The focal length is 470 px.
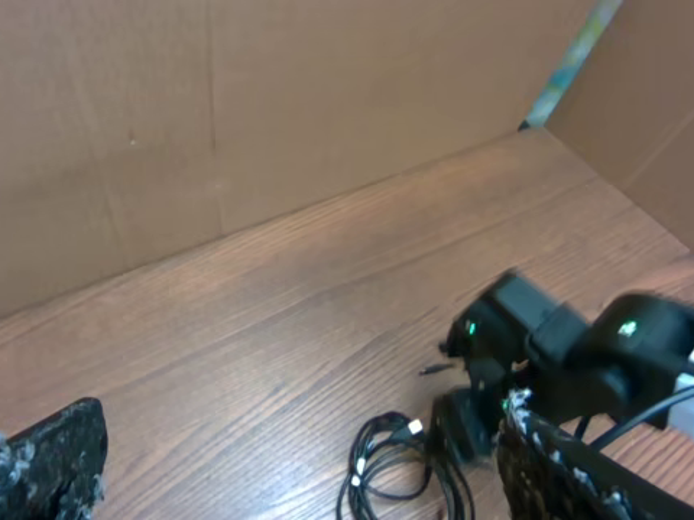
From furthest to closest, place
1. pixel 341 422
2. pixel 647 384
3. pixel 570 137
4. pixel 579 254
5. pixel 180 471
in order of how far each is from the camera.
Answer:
pixel 570 137 → pixel 579 254 → pixel 341 422 → pixel 180 471 → pixel 647 384

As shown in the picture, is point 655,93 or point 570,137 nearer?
point 655,93

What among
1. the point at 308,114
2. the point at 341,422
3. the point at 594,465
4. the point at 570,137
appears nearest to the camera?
the point at 594,465

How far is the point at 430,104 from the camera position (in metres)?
0.784

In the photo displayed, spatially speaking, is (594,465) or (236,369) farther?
(236,369)

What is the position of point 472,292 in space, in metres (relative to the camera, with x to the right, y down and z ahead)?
(0.194, 0.051, 0.756)

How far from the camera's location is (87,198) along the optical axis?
540mm

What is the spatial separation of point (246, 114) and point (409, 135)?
1.075 ft

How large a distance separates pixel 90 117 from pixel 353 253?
42.6 cm

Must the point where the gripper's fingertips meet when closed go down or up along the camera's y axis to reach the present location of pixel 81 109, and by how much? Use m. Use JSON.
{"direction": "up", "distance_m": 0.188}

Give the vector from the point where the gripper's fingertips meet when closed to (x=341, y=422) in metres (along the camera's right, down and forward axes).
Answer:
(0.001, 0.173, 0.504)

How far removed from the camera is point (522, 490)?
8.9 cm

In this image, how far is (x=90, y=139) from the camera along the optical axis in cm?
48.7

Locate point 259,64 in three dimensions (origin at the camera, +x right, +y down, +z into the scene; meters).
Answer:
(-0.103, -0.229, 0.541)

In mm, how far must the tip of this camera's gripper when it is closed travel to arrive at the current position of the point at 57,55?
462

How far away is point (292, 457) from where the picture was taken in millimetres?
563

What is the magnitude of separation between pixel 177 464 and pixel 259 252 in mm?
327

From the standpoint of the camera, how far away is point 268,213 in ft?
2.484

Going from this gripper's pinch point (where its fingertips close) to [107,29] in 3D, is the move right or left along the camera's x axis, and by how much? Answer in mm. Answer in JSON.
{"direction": "left", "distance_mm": 213}

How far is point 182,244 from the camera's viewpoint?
698 mm

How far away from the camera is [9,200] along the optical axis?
48.3cm

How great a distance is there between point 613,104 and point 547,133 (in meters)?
0.146

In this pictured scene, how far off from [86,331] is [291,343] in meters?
0.279

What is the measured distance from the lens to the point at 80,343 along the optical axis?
1.956 feet

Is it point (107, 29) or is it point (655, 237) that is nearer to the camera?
point (107, 29)

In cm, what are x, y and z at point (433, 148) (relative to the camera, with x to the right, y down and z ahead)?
(15.7, -20.8, 88.6)

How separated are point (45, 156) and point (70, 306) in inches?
9.50
